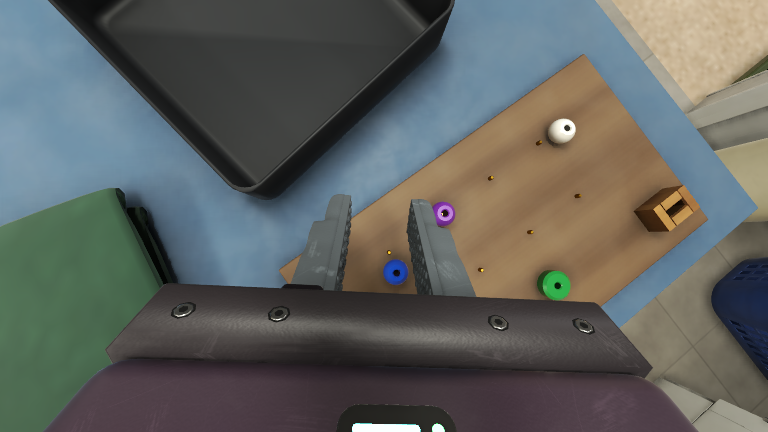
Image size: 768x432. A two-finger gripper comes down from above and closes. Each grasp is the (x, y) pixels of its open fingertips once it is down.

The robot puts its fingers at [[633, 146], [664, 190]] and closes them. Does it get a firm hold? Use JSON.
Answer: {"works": false, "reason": "finger_hits_object"}

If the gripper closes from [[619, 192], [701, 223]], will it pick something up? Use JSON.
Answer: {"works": true}

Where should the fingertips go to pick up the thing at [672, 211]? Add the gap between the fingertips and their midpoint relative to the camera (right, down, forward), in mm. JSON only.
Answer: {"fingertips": [[644, 187], [677, 231]], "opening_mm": 45, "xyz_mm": [232, -5, 255]}

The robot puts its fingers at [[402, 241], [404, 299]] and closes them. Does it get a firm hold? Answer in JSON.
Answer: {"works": true}

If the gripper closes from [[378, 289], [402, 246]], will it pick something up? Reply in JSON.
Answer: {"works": true}

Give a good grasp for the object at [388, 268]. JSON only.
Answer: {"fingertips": [[370, 272], [418, 268]]}

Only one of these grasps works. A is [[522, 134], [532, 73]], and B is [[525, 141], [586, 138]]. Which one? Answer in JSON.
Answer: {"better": "B", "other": "misses"}

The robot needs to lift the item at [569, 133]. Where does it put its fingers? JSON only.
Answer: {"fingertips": [[542, 113], [567, 155]]}

